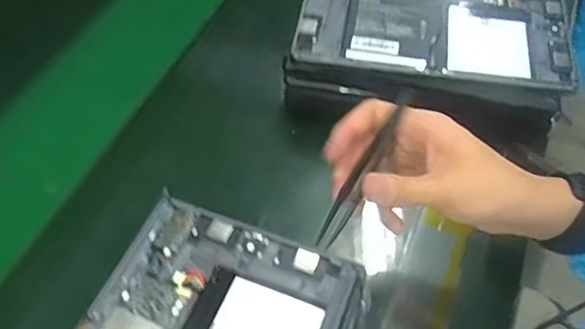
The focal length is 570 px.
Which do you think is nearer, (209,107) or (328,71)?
(328,71)

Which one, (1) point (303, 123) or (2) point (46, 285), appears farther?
(1) point (303, 123)

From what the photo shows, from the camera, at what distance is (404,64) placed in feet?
1.63

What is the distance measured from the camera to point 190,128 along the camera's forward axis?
0.58 metres

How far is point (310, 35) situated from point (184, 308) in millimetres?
256

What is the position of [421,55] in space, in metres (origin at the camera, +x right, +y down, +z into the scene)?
(0.116, -0.098, 0.501)

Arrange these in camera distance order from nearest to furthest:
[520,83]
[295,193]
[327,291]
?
1. [327,291]
2. [520,83]
3. [295,193]

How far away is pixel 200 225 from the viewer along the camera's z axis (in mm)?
464

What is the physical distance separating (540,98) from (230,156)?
0.966ft

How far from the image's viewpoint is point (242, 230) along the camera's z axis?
0.46 metres

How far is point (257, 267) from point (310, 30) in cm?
22.1

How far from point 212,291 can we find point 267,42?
0.880 ft

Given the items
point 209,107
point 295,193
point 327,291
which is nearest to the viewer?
point 327,291

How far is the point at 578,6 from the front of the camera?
972mm

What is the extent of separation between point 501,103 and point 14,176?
542 millimetres

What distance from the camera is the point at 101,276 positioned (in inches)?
19.80

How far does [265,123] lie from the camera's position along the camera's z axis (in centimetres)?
57.4

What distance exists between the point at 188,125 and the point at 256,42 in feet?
0.36

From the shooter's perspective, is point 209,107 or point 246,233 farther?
point 209,107

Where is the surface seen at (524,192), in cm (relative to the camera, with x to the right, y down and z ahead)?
(15.2, 1.8, 36.4)

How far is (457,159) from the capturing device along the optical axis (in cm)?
35.1

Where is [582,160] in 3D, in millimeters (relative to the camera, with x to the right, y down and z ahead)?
(775, -8, 1463)

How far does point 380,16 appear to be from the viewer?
1.763 ft
